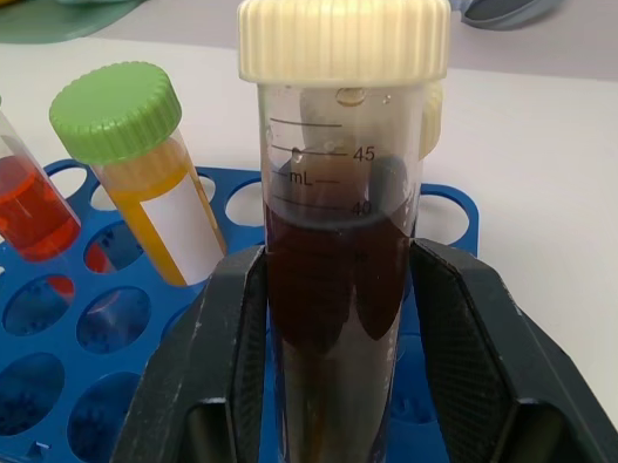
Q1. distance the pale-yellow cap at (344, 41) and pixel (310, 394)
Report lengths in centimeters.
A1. Looks like 6.4 centimeters.

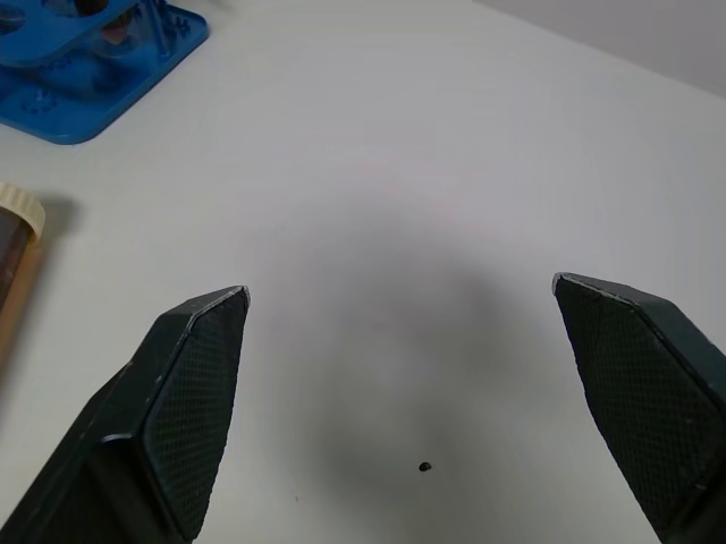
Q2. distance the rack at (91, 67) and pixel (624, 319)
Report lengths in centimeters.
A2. Looks like 29.5 centimeters.

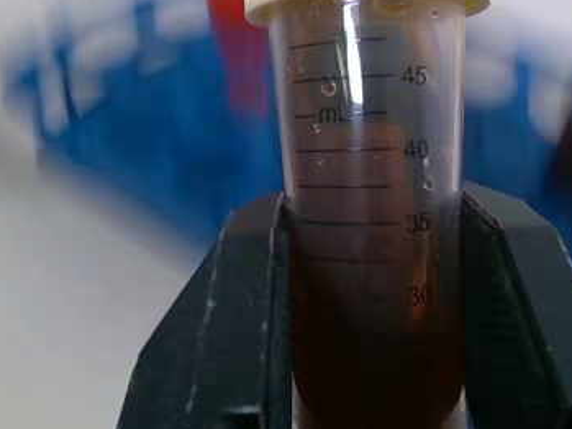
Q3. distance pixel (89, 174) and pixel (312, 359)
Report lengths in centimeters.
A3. Looks like 17.2 centimeters.

